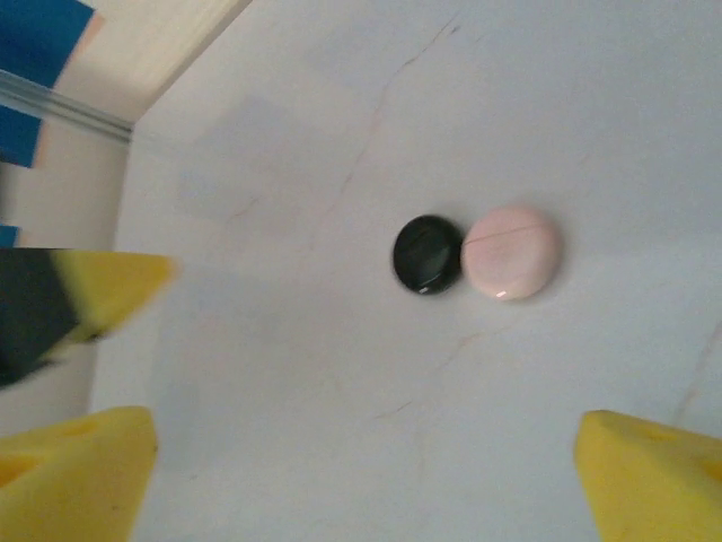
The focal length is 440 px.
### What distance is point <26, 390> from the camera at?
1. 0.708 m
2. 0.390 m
1. 0.708 m

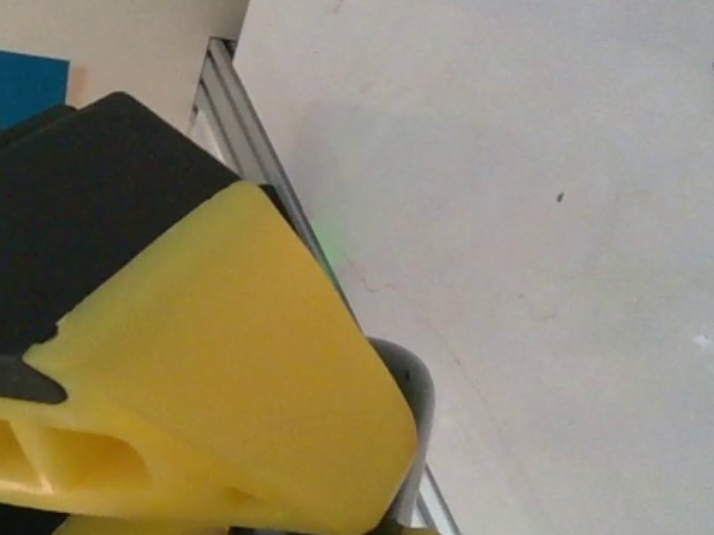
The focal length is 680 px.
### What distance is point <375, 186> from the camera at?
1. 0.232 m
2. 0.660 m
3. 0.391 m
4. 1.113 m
3. 0.391 m

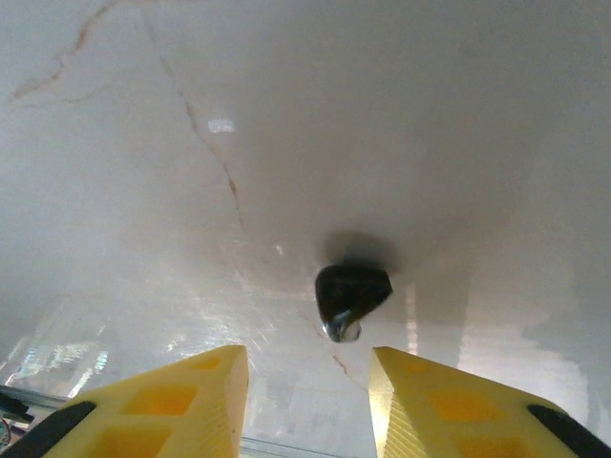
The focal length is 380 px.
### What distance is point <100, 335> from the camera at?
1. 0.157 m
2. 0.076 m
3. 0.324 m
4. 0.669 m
1. 0.157 m

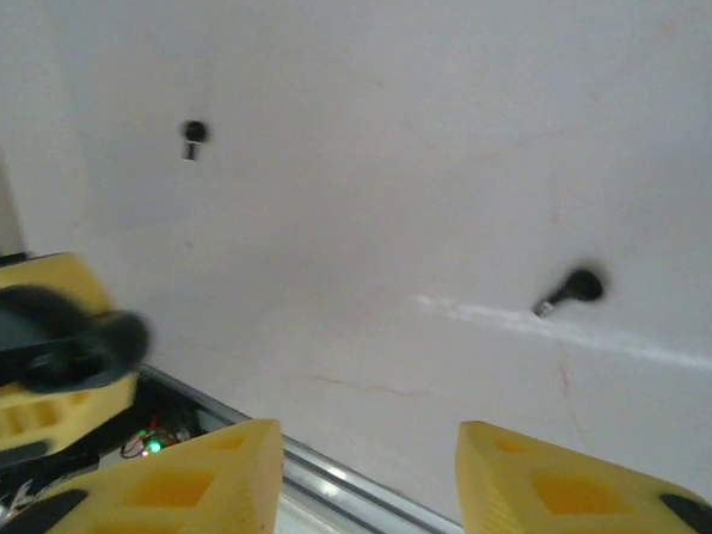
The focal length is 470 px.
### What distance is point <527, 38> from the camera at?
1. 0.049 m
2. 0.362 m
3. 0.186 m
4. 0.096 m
3. 0.186 m

